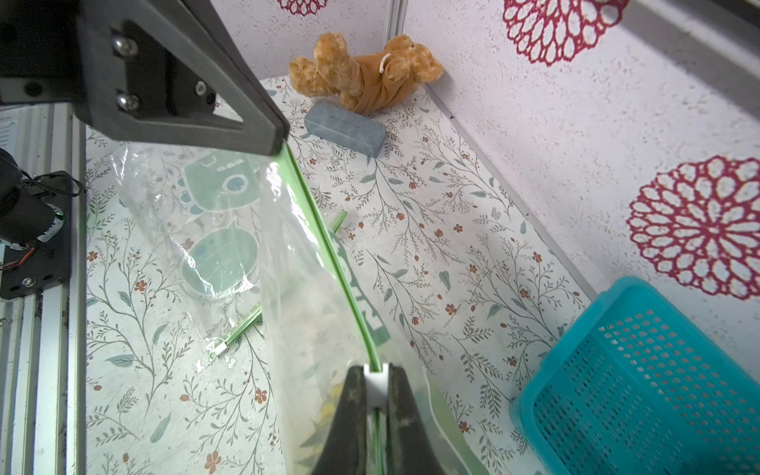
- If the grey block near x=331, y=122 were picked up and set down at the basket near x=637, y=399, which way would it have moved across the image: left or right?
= right
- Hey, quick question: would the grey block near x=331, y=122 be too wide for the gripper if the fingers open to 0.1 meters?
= no
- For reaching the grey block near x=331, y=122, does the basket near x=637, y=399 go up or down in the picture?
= up
